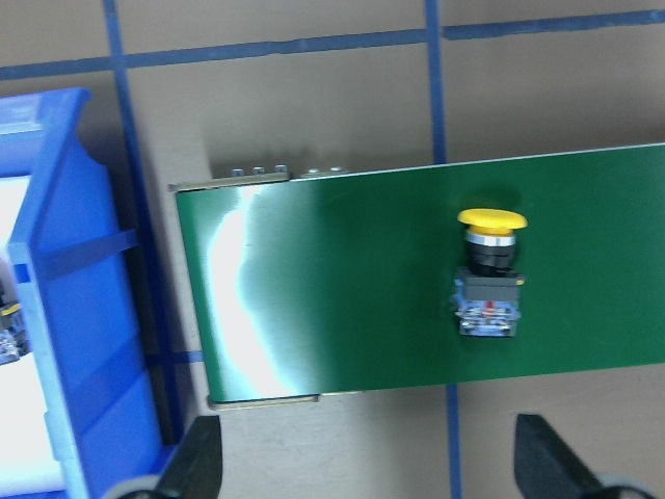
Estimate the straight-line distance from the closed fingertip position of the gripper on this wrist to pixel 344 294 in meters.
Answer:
0.173

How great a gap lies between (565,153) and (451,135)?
0.091 metres

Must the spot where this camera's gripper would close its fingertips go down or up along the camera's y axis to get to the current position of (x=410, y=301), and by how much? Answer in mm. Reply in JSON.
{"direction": "up", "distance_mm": 23}

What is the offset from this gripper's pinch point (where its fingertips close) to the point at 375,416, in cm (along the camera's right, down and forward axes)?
(2.3, 8.7, 26.1)

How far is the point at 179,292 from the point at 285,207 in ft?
0.464

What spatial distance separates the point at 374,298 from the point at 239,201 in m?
0.112

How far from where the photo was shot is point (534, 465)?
131 mm

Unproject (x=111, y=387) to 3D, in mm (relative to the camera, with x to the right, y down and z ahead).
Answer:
(-161, 98, 346)

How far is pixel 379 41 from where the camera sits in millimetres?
363

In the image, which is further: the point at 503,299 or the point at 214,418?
the point at 503,299

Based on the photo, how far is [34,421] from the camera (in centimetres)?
38.6

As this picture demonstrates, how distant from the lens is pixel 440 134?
1.231 ft

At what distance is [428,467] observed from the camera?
16.91 inches

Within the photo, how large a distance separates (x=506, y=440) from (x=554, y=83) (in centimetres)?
30.1

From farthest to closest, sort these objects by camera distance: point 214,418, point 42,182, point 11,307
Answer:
point 11,307 → point 42,182 → point 214,418

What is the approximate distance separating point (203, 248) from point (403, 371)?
163 mm

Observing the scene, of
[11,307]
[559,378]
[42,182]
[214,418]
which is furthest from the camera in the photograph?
[559,378]

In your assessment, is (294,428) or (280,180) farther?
(294,428)

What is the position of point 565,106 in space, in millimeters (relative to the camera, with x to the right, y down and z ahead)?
(178, -112, 371)

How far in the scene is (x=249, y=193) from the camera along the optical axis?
12.45 inches

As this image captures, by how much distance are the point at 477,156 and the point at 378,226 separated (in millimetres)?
115

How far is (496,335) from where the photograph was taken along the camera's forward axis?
324 mm

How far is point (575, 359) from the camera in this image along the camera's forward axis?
13.25 inches

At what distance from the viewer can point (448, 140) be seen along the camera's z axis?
0.376 metres

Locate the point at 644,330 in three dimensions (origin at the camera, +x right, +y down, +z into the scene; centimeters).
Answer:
(21.5, 5.5, 33.4)

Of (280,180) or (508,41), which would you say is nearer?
(280,180)

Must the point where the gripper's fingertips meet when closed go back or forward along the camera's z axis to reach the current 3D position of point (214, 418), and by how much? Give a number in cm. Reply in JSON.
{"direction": "back", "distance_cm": 1.9}
